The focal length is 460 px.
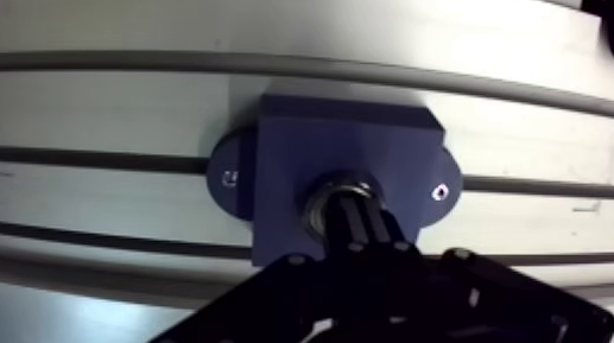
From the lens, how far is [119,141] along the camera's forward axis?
199 millimetres

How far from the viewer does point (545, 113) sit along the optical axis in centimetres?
20.2

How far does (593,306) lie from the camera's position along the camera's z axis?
10.4cm

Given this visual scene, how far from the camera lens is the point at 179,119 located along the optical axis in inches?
7.70

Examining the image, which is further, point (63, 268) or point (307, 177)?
point (63, 268)

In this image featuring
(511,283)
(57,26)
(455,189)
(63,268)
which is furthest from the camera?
(63,268)

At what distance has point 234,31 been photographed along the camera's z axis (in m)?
0.178

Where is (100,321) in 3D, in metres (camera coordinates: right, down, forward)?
(-0.121, 0.089, 0.239)

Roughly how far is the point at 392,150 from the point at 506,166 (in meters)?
0.075

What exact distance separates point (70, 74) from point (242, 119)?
0.082 metres

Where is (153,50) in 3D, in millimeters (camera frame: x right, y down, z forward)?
(-66, -53, 186)

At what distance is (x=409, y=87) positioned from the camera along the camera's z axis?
19.5 cm

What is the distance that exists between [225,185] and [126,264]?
0.280 ft

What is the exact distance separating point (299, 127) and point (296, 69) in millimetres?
32

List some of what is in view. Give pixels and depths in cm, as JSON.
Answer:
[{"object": "table", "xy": [73, 99], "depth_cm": 18.7}]

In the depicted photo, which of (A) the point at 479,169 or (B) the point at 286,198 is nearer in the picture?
(B) the point at 286,198

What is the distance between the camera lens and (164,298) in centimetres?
23.6

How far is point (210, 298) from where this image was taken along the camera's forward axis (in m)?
0.239
